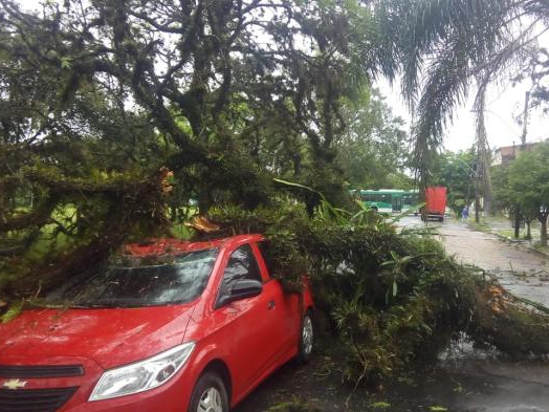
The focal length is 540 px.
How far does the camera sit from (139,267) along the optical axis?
455cm

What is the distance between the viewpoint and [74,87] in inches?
379

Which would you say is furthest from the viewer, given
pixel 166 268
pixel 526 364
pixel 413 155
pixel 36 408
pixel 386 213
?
pixel 413 155

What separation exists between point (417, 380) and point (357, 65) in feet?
18.3

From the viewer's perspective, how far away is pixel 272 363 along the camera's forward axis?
187 inches

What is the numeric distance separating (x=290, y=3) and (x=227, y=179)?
590 centimetres

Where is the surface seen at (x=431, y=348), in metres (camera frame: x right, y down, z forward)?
(1.64, 1.49, 5.57)

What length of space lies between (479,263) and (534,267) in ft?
5.00

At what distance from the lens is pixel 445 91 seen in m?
9.12

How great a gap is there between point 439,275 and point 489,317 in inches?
29.4

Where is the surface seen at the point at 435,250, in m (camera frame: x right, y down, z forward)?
(1.79, 0.49, 5.90)

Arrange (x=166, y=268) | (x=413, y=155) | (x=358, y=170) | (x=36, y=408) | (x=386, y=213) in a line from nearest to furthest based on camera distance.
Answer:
1. (x=36, y=408)
2. (x=166, y=268)
3. (x=386, y=213)
4. (x=413, y=155)
5. (x=358, y=170)

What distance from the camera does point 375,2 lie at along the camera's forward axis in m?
8.28

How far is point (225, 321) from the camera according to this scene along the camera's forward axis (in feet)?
13.0

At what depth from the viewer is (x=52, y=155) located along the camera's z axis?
8098 millimetres

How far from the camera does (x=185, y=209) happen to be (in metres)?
6.57

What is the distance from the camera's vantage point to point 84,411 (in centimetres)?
304

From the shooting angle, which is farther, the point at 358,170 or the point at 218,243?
the point at 358,170

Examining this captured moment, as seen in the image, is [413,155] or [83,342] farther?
[413,155]

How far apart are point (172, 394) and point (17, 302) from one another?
1754 mm

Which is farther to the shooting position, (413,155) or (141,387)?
(413,155)

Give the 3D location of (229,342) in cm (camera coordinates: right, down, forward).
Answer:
(-32, 98, 392)

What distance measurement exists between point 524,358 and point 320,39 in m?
7.55
